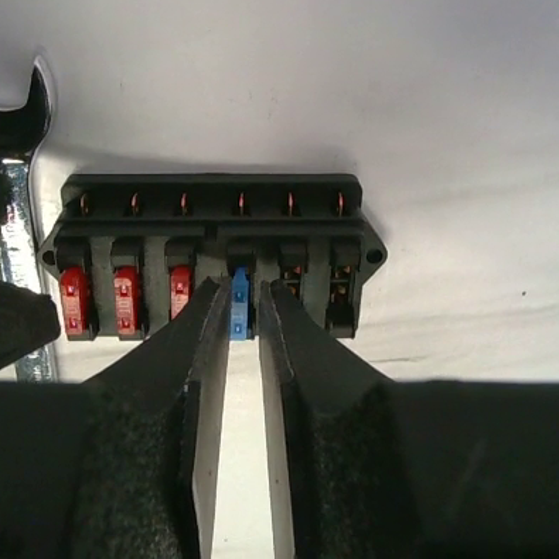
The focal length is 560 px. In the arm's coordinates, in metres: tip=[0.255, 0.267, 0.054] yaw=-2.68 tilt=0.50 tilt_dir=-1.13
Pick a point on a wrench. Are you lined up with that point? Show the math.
Wrench: pixel (0, 140)
Spot straight below the gripper: (234, 270)
Error right in the image ≈ -0.070 m
Error up in the image ≈ 0.034 m
Image right, in the arm's axes = (cos(yaw), sin(yaw)) = (cos(-2.68), sin(-2.68)) = (-0.895, -0.445)
Image up, in the arm's axes = (-sin(yaw), cos(yaw)) = (0.445, -0.895)
Move = error right × image right + error up × image up = -0.070 × (-0.895, -0.445) + 0.034 × (0.445, -0.895) = (0.078, 0.001) m
Goal = tip + move = (0.255, 0.267) + (0.078, 0.001) = (0.333, 0.268) m
Distance to move = √(0.078² + 0.001²) = 0.078 m
Lined up (within 0.02 m)? 0.078 ≥ 0.02, so no
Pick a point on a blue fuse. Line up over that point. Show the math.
Blue fuse: pixel (239, 331)
Spot straight below the gripper: (234, 270)
Error right in the image ≈ 0.001 m
Error up in the image ≈ -0.017 m
Image right, in the arm's axes = (cos(yaw), sin(yaw)) = (cos(-2.68), sin(-2.68)) = (-0.895, -0.445)
Image up, in the arm's axes = (-sin(yaw), cos(yaw)) = (0.445, -0.895)
Move = error right × image right + error up × image up = 0.001 × (-0.895, -0.445) + (-0.017) × (0.445, -0.895) = (-0.008, 0.015) m
Goal = tip + move = (0.255, 0.267) + (-0.008, 0.015) = (0.247, 0.282) m
Distance to move = √((-0.008)² + 0.015²) = 0.017 m
Already lined up (within 0.02 m)? 0.017 < 0.02, so yes
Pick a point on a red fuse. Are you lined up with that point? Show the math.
Red fuse: pixel (126, 275)
Spot straight below the gripper: (234, 270)
Error right in the image ≈ -0.030 m
Error up in the image ≈ 0.000 m
Image right, in the arm's axes = (cos(yaw), sin(yaw)) = (cos(-2.68), sin(-2.68)) = (-0.895, -0.445)
Image up, in the arm's axes = (-sin(yaw), cos(yaw)) = (0.445, -0.895)
Move = error right × image right + error up × image up = -0.030 × (-0.895, -0.445) + 0.000 × (0.445, -0.895) = (0.027, 0.013) m
Goal = tip + move = (0.255, 0.267) + (0.027, 0.013) = (0.282, 0.280) m
Distance to move = √(0.027² + 0.013²) = 0.030 m
Lined up (within 0.02 m)? 0.030 ≥ 0.02, so no
